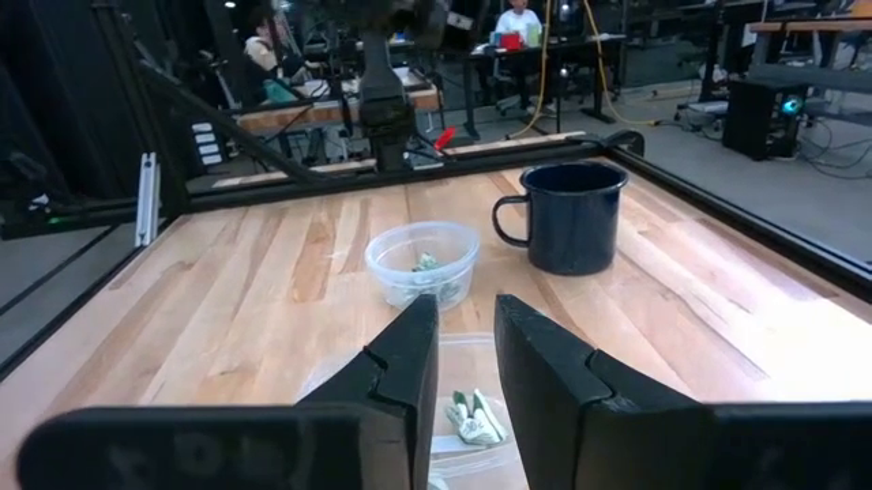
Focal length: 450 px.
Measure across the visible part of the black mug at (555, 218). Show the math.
Physical span ≈ 12.0 cm
Edges: (546, 271), (565, 163)
Span in the image = √((565 − 546)² + (271 − 163)²) = 110 px
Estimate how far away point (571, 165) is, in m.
0.472
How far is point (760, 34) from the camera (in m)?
3.182
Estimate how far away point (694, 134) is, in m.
3.537
